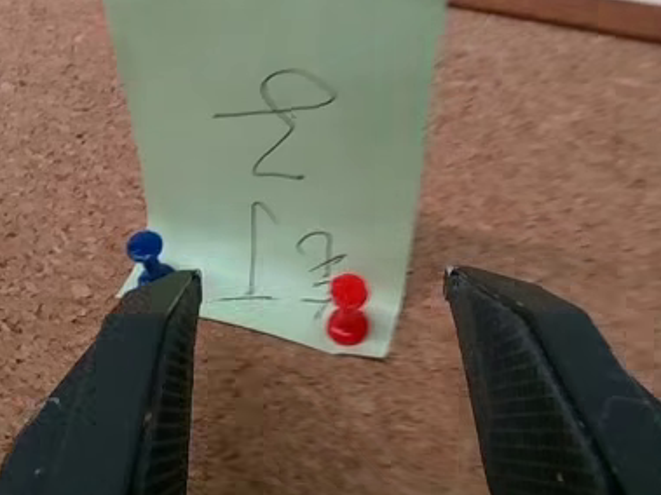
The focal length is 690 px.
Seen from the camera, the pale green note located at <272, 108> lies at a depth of 4 in.
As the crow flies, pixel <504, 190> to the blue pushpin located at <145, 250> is 3 in.
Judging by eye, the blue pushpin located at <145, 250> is 5 in from the camera.
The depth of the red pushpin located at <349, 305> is 4 in.
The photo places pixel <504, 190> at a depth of 6 in.
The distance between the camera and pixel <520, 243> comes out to 5 in.
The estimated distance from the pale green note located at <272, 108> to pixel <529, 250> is 2 in.
